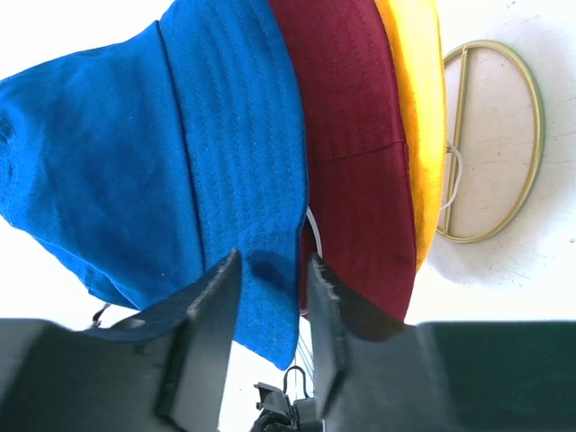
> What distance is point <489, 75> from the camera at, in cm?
23.1 cm.
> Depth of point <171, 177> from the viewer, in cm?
14.4 cm.
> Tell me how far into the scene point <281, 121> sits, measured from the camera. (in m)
0.130 m.
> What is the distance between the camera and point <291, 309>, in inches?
6.0 in.
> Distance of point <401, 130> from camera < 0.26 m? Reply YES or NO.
YES.
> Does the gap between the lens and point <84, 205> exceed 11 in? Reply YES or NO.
NO.
